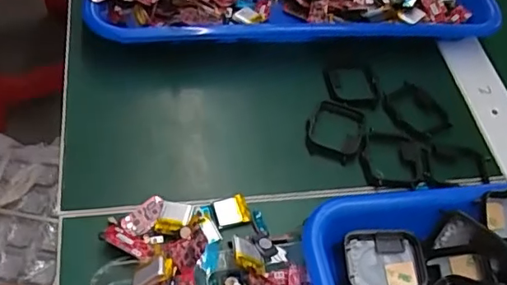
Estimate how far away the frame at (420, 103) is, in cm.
39.0
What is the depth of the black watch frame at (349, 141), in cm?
36.7
